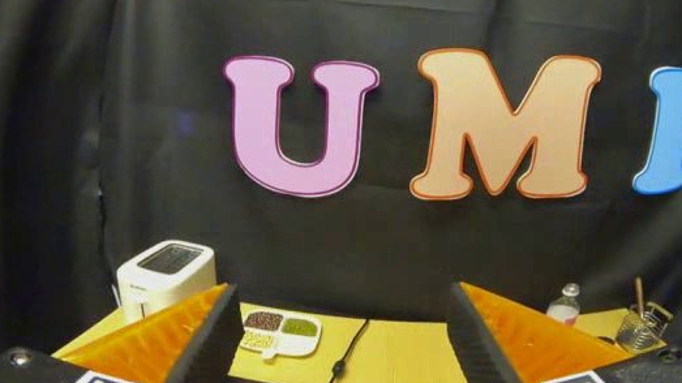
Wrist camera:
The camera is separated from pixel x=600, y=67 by 612mm.
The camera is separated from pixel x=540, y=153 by 679mm.
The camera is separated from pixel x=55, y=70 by 648mm.
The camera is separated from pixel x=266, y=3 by 673mm.
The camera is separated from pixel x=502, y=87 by 648mm.
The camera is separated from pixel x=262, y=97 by 717mm.
